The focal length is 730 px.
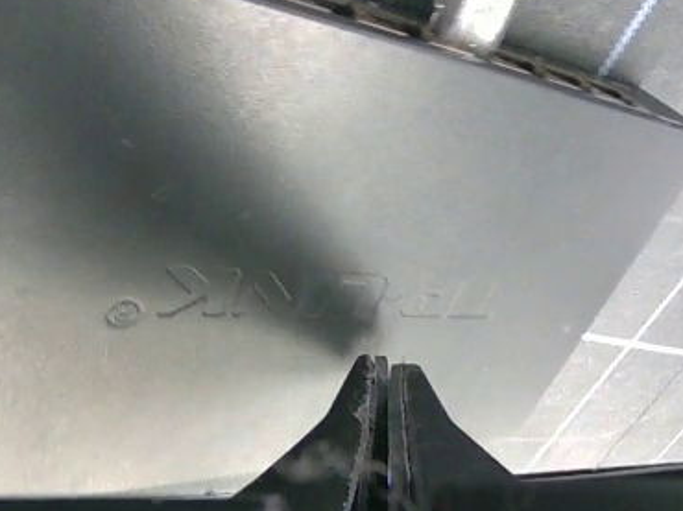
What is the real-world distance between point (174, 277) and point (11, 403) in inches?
1.31

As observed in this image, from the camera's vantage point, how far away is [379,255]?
0.444 feet

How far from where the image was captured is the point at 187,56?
9.7 cm

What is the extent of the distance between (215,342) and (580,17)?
0.103 metres

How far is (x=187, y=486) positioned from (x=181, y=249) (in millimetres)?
62

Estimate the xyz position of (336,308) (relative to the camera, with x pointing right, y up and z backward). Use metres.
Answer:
(-0.001, -0.010, -0.139)

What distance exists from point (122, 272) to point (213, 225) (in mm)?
15

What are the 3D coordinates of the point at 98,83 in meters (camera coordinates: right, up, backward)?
(-0.030, 0.021, -0.095)

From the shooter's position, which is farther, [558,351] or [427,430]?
[558,351]

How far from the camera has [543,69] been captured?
5.74 inches

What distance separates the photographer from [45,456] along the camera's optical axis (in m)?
0.130

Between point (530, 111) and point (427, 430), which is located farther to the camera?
point (530, 111)

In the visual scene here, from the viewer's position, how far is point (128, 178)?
10.4 cm

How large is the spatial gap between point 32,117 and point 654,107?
0.410ft

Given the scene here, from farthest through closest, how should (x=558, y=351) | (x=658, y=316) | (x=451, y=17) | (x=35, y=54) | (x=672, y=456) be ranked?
(x=672, y=456), (x=658, y=316), (x=558, y=351), (x=451, y=17), (x=35, y=54)

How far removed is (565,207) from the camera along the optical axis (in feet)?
0.495

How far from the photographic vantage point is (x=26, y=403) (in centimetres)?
12.1

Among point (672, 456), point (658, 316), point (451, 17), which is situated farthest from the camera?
point (672, 456)

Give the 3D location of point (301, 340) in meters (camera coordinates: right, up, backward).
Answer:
(-0.007, -0.016, -0.141)

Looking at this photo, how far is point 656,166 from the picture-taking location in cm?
15.5

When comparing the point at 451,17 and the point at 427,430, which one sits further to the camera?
the point at 451,17

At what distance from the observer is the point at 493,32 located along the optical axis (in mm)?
126
